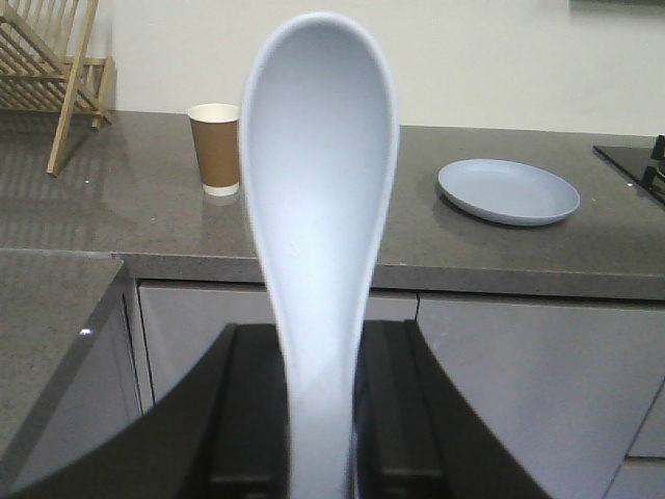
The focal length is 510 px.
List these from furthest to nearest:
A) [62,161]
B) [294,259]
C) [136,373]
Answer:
1. [62,161]
2. [136,373]
3. [294,259]

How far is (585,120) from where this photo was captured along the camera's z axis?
1.215 m

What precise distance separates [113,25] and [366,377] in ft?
3.988

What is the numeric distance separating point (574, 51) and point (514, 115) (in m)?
0.177

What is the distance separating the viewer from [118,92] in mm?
1192

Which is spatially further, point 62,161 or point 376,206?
point 62,161

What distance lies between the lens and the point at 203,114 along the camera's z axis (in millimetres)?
838

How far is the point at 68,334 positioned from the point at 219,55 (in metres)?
0.766

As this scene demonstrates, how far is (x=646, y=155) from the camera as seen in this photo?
1101 mm

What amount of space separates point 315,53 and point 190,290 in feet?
2.086

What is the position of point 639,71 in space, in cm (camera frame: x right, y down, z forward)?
(71.3, -35.4, 115.9)

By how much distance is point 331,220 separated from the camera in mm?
124

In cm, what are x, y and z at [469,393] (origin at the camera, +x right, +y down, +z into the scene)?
(23.2, 25.8, 81.1)

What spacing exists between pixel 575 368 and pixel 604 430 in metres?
0.159

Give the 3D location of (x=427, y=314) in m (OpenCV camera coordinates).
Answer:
(0.153, 0.123, 0.740)

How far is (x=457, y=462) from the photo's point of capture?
74 mm

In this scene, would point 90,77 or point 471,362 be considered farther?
point 90,77

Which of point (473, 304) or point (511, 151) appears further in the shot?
point (511, 151)

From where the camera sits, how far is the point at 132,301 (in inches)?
28.71

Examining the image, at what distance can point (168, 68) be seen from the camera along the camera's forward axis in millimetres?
1163

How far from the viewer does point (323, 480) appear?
0.326 feet

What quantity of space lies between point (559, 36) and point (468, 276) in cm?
71.4

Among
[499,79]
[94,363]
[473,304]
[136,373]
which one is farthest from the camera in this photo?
[499,79]
